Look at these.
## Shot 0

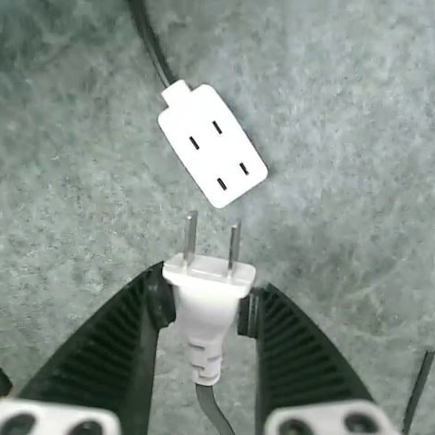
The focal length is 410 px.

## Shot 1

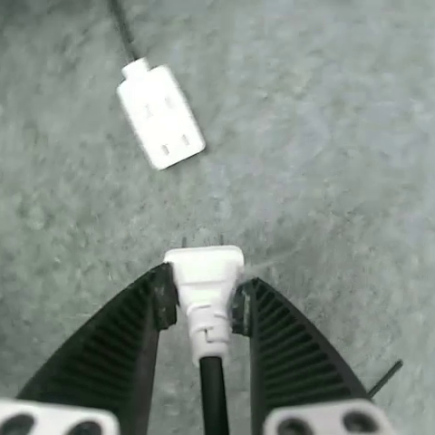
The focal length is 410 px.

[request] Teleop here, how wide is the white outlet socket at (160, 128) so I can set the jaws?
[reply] approx. 3.2 cm
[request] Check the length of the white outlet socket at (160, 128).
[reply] approx. 5.7 cm
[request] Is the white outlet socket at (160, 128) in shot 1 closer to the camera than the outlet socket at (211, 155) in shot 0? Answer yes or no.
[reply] no
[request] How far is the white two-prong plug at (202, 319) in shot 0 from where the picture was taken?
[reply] approx. 12.4 cm
